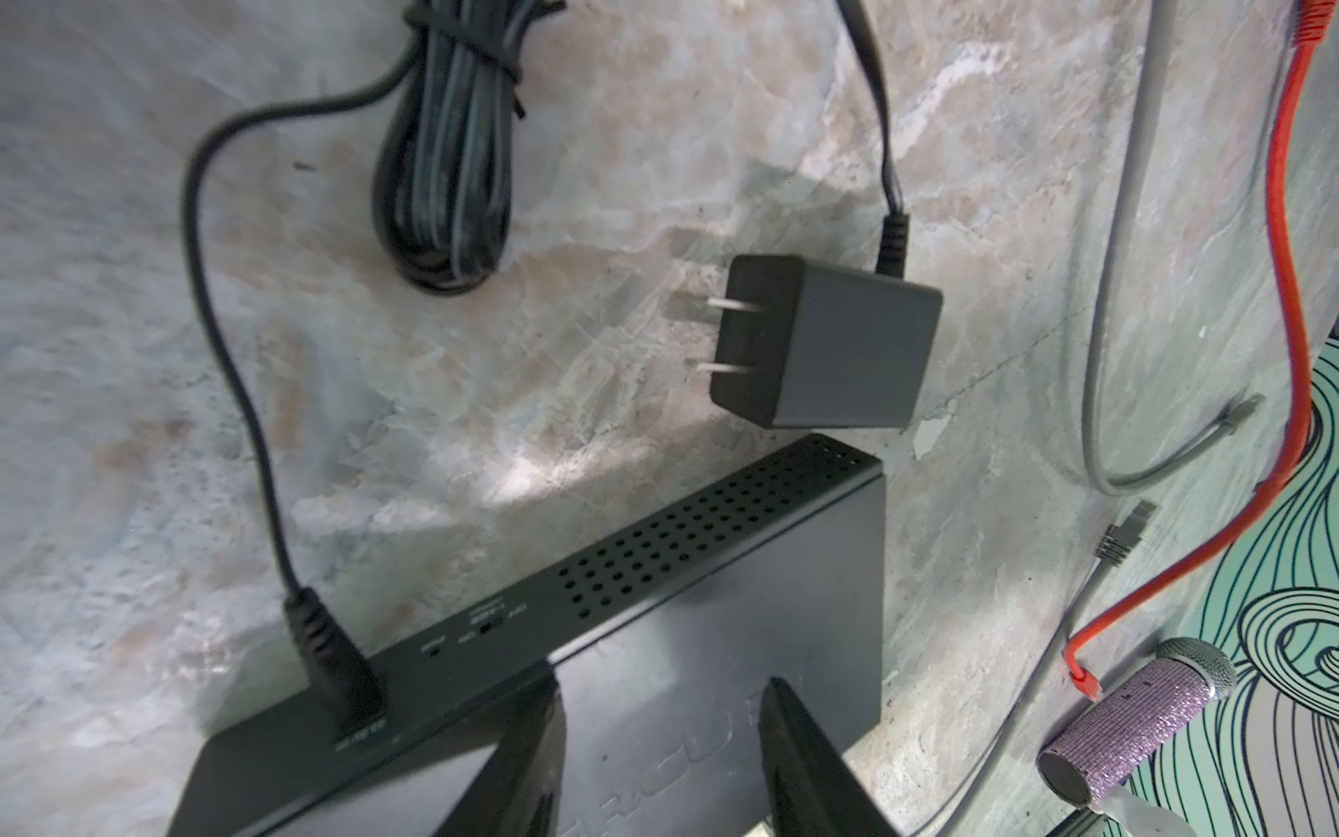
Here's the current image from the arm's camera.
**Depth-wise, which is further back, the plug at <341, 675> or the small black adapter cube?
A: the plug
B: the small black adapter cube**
B: the small black adapter cube

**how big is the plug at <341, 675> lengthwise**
2.6 cm

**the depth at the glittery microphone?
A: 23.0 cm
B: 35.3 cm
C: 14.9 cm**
B: 35.3 cm

